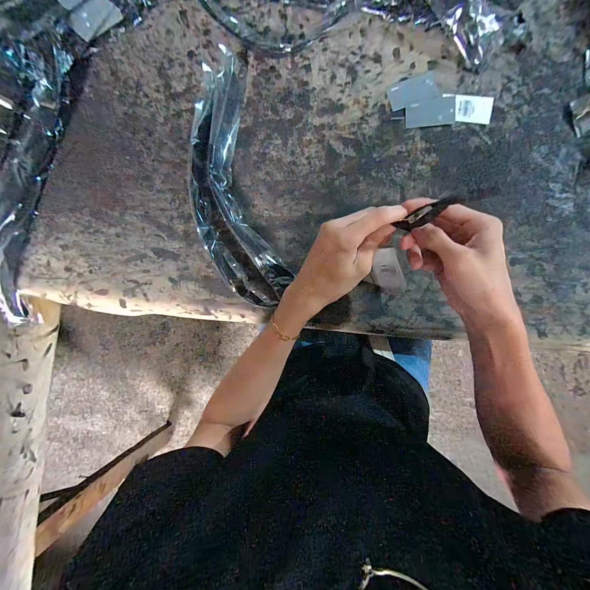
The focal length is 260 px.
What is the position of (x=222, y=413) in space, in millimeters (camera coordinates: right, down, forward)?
(-92, 150, 331)

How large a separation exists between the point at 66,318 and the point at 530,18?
5.875 ft

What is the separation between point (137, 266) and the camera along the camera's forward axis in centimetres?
42.6

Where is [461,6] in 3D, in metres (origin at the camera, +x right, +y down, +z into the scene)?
(0.225, -0.390, 0.351)

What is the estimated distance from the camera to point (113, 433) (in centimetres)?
124.0

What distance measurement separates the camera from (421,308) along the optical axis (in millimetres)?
392

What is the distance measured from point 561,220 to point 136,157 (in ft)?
2.185

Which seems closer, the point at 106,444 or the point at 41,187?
the point at 41,187

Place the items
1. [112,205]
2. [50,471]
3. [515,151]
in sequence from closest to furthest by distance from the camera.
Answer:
[515,151] → [112,205] → [50,471]

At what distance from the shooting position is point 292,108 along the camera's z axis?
416 mm

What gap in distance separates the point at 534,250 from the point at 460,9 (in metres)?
0.346

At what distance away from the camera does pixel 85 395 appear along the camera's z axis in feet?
4.105

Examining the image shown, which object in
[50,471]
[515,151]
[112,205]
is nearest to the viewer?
[515,151]

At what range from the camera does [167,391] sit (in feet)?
4.038

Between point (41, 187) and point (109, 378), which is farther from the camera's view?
point (109, 378)

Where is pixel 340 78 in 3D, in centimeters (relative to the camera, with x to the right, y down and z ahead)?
(7.2, -34.1, 41.0)

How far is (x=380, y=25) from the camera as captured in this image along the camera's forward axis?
406 millimetres

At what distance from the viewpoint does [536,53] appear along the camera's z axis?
1.266 ft

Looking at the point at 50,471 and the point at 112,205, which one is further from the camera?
the point at 50,471

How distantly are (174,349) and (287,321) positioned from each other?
3.643 ft

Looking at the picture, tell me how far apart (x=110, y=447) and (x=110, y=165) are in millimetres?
1348

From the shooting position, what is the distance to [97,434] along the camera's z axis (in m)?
1.241

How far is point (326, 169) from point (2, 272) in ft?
1.855
